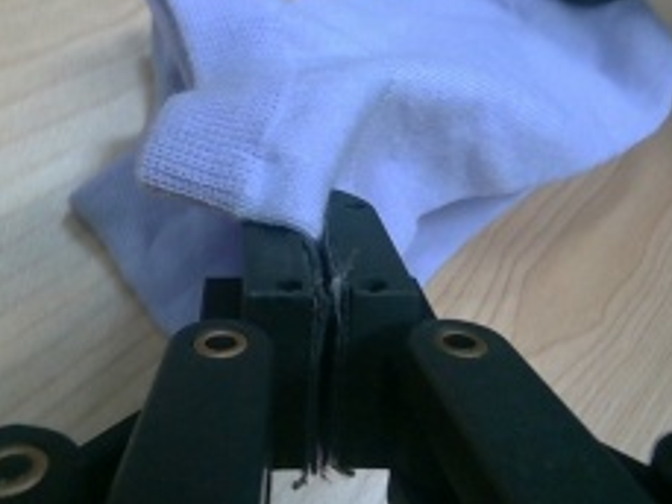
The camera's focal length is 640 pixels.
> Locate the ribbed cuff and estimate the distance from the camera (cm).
column 215, row 147, 9.9 cm
